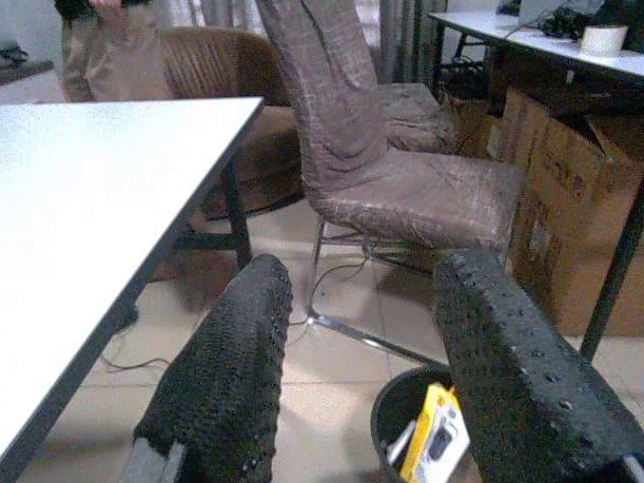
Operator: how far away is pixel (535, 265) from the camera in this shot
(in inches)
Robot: Around 45.5 in.
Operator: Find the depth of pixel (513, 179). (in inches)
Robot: Around 39.1 in.
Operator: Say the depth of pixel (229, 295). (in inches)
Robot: Around 3.2 in.
